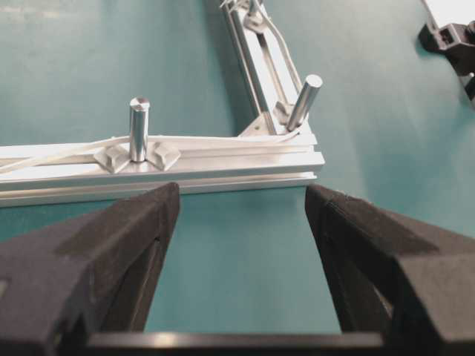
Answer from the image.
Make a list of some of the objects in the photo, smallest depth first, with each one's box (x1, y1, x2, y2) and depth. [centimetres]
metal cylindrical peg: [129, 97, 150, 162], 29.5 cm
metal cylindrical peg: [286, 75, 323, 131], 34.1 cm
silver aluminum rail frame: [0, 1, 324, 206], 41.8 cm
black metal clamp: [419, 21, 475, 100], 52.3 cm

